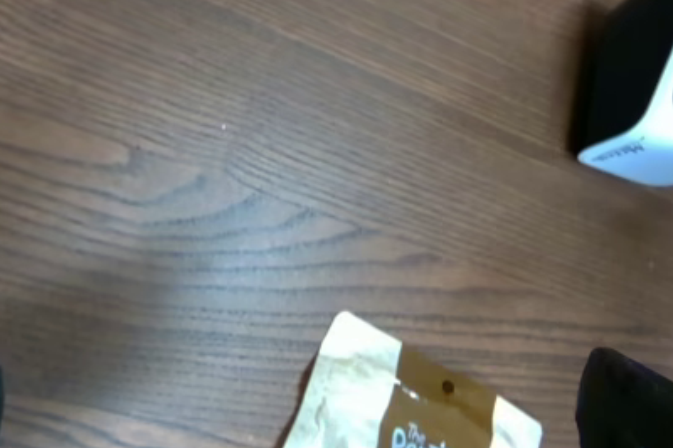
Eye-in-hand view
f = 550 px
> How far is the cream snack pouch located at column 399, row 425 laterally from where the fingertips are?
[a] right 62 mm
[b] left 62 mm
[a] right 62 mm
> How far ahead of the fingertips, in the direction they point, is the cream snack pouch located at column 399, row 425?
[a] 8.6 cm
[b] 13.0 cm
[b] 13.0 cm
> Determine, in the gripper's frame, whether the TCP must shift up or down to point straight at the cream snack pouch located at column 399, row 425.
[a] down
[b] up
[a] down
